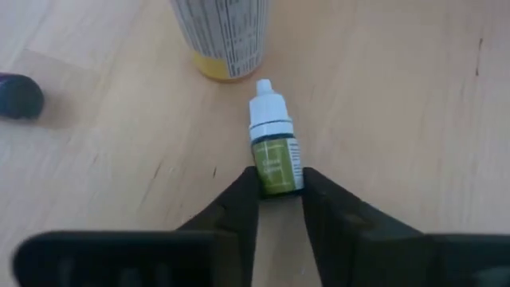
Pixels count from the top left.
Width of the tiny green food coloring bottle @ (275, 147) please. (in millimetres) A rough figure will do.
About 17 millimeters.

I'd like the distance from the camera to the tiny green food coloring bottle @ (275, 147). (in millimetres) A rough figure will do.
About 97 millimeters.

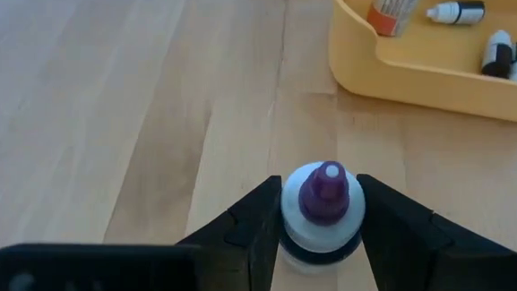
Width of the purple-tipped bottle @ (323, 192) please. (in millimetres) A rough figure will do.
About 14 millimeters.

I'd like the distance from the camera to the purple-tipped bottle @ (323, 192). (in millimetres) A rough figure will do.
About 82 millimeters.

